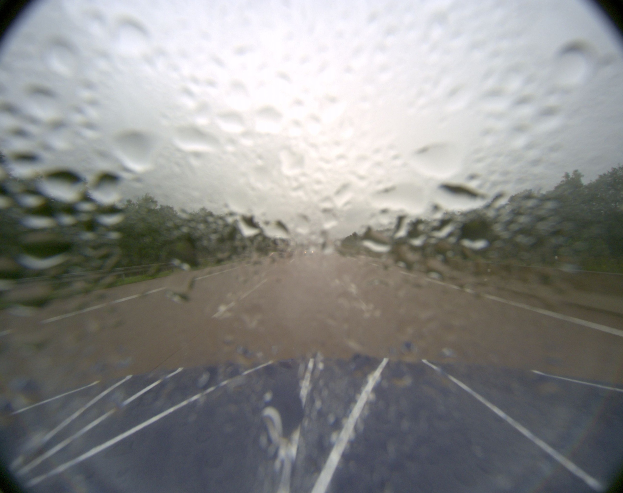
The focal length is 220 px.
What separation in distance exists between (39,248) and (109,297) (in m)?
20.7

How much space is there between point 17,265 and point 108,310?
21.0 meters

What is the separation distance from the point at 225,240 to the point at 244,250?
16374 millimetres

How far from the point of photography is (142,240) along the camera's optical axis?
33.7m

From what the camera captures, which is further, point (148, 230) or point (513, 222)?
point (513, 222)

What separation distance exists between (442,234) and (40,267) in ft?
305

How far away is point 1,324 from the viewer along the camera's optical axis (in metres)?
5.39

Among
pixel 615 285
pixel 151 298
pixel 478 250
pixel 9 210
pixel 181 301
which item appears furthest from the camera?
pixel 478 250

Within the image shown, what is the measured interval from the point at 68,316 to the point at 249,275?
26.0 feet

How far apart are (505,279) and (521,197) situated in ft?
228

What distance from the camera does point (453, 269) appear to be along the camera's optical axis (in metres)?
9.40

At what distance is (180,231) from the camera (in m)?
39.2

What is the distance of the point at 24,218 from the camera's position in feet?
63.4

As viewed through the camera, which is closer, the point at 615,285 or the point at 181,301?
the point at 615,285

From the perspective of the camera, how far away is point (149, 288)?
9.85 meters

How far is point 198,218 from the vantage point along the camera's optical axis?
5046 cm

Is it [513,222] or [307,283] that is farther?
[513,222]

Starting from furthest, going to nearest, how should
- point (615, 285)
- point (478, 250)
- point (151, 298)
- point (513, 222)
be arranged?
point (478, 250) → point (513, 222) → point (151, 298) → point (615, 285)

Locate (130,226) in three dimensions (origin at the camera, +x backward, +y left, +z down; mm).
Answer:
(-30772, 25591, -3097)

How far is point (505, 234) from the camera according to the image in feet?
193

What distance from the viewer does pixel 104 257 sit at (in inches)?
1031

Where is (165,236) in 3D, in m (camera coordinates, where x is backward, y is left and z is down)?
(-39.07, 26.31, -2.21)

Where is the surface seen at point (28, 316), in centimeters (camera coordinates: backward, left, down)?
(-596, 775, 185)
